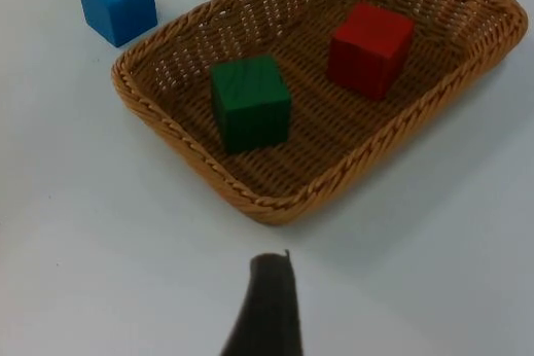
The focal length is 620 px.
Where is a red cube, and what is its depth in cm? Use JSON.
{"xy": [370, 44], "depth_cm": 48.0}
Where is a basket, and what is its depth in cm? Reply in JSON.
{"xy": [284, 11], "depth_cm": 56.1}
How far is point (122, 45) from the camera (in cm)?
58.0
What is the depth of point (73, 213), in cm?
46.3
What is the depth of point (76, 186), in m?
0.479
